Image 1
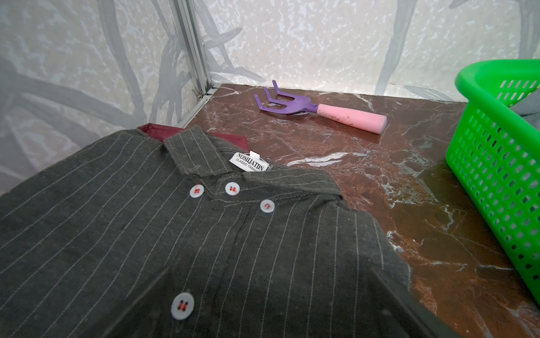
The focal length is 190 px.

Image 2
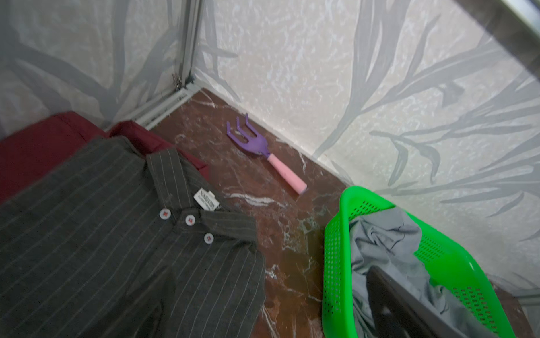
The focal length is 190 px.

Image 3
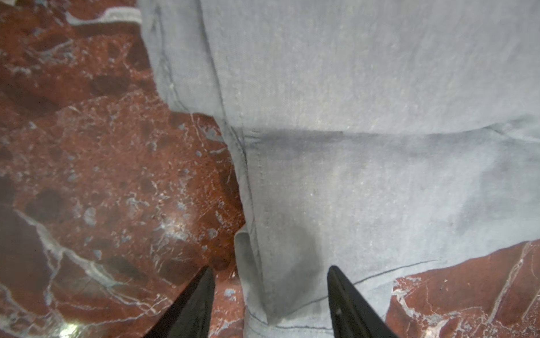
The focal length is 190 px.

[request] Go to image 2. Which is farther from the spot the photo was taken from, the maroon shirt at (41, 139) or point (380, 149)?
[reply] Point (380, 149) is deeper.
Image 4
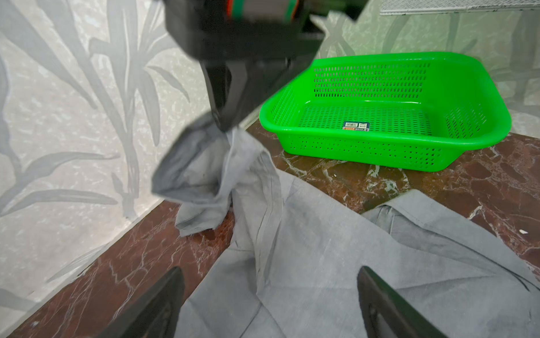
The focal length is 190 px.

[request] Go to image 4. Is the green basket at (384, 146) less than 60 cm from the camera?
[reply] Yes.
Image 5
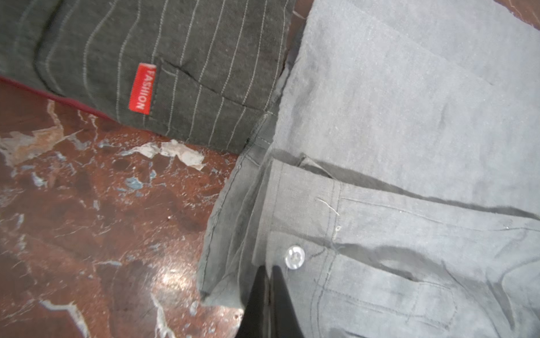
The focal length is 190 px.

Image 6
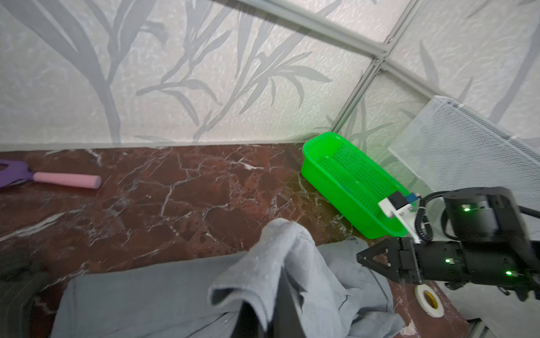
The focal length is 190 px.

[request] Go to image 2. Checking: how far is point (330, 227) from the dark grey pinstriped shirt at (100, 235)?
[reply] It's about 33.3 cm.
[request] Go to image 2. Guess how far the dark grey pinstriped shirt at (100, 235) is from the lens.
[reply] It's 18.4 cm away.
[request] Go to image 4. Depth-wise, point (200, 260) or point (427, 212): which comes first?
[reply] The nearer one is point (427, 212).
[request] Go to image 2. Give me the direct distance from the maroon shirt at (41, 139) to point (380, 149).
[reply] Around 60.2 cm.
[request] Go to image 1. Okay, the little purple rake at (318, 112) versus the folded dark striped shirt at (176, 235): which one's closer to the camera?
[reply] That's the folded dark striped shirt.
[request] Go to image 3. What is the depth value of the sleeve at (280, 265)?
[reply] Looks like 9.9 cm.
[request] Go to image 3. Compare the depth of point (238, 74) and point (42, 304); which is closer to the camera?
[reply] Closer: point (238, 74)
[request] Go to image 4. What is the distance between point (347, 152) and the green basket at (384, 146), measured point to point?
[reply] Roughly 6.3 cm.
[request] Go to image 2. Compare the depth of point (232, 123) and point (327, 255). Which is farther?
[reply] Point (232, 123) is further away.
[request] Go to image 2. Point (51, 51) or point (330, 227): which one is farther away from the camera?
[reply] That's point (330, 227).
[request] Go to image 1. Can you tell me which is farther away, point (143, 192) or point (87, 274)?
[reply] Point (143, 192), I'd say.
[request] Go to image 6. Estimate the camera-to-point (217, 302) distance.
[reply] 6.5 cm from the camera.
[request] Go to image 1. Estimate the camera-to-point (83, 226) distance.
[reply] Roughly 12.3 cm from the viewpoint.
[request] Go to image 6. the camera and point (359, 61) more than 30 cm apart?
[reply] Yes.
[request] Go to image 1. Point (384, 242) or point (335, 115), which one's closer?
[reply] Point (384, 242), it seems.
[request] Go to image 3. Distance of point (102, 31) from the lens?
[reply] I'd say 8.7 cm.
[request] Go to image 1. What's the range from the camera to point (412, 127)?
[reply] 29.9 cm or so.
